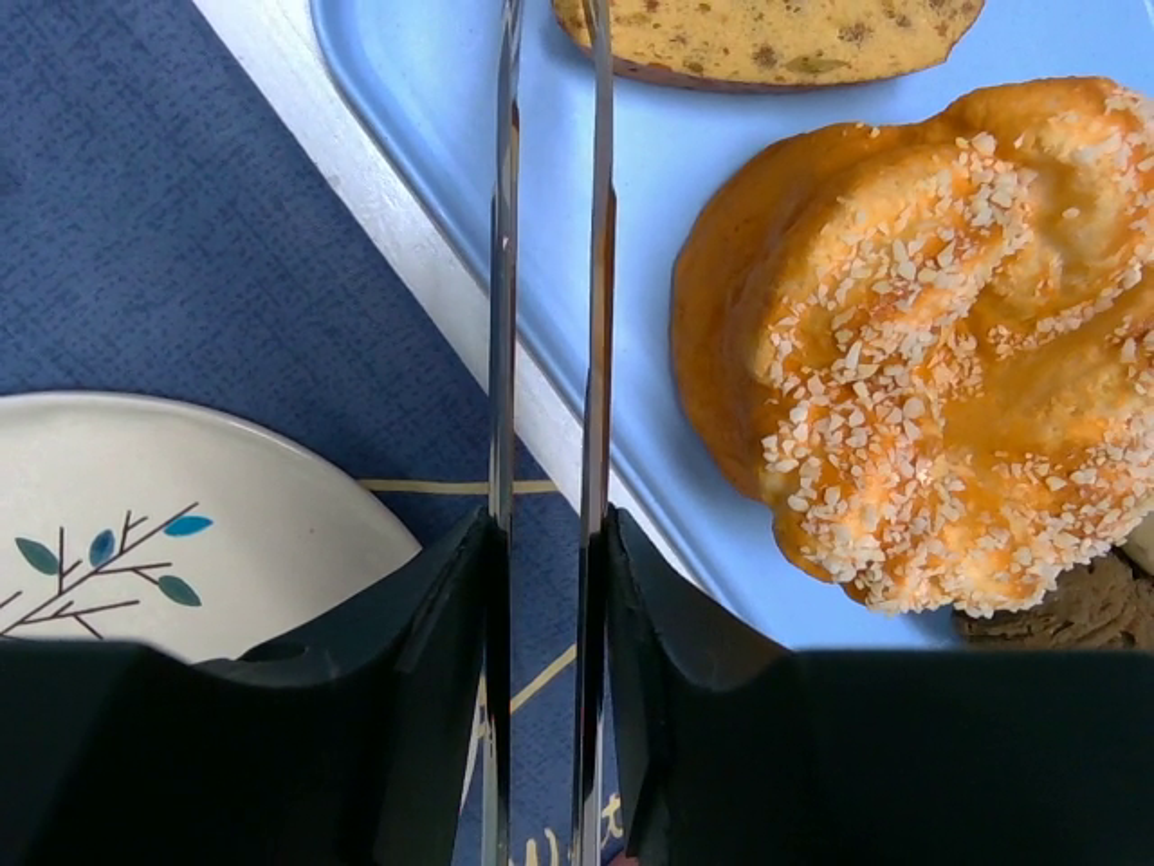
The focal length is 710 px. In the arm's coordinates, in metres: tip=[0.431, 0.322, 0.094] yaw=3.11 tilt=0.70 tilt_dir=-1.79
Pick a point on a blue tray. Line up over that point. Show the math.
Blue tray: at (453, 92)
Where the gripper would land: (521, 452)
Error right in the picture ≈ -0.017 m
Error up in the picture ≈ 0.102 m
Picture right, in the arm's axes = (cos(yaw), sin(yaw)) = (cos(3.11), sin(3.11)) = (-1.000, 0.032)
Picture up, in the arm's axes = (-sin(yaw), cos(yaw)) = (-0.032, -1.000)
Move = error right · picture right + error up · picture up = -0.017 · (-1.000, 0.032) + 0.102 · (-0.032, -1.000) = (0.014, -0.103) m
New position = tip + move = (0.431, 0.322) + (0.014, -0.103) = (0.445, 0.219) m
Distance to move = √(0.014² + (-0.103)²) = 0.104 m
Lined up to begin with (within 0.02 m)? 0.104 ≥ 0.02, so no
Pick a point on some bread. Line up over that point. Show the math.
Bread: at (776, 36)
Where the gripper would land: (521, 452)
Error right in the picture ≈ 0.065 m
Error up in the picture ≈ 0.113 m
Picture right, in the arm's axes = (cos(yaw), sin(yaw)) = (cos(3.11), sin(3.11)) = (-1.000, 0.032)
Picture up, in the arm's axes = (-sin(yaw), cos(yaw)) = (-0.032, -1.000)
Move = error right · picture right + error up · picture up = 0.065 · (-1.000, 0.032) + 0.113 · (-0.032, -1.000) = (-0.069, -0.111) m
New position = tip + move = (0.431, 0.322) + (-0.069, -0.111) = (0.362, 0.211) m
Distance to move = √((-0.069)² + (-0.111)²) = 0.131 m
Lined up to begin with (within 0.02 m)? 0.131 ≥ 0.02, so no
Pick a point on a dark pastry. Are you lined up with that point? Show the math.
Dark pastry: at (1082, 616)
Where the gripper would land: (521, 452)
Error right in the picture ≈ 0.152 m
Error up in the picture ≈ -0.039 m
Picture right, in the arm's axes = (cos(yaw), sin(yaw)) = (cos(3.11), sin(3.11)) = (-1.000, 0.032)
Picture up, in the arm's axes = (-sin(yaw), cos(yaw)) = (-0.032, -1.000)
Move = error right · picture right + error up · picture up = 0.152 · (-1.000, 0.032) + (-0.039) · (-0.032, -1.000) = (-0.151, 0.044) m
New position = tip + move = (0.431, 0.322) + (-0.151, 0.044) = (0.280, 0.366) m
Distance to move = √((-0.151)² + 0.044²) = 0.157 m
Lined up (within 0.02 m)? 0.157 ≥ 0.02, so no
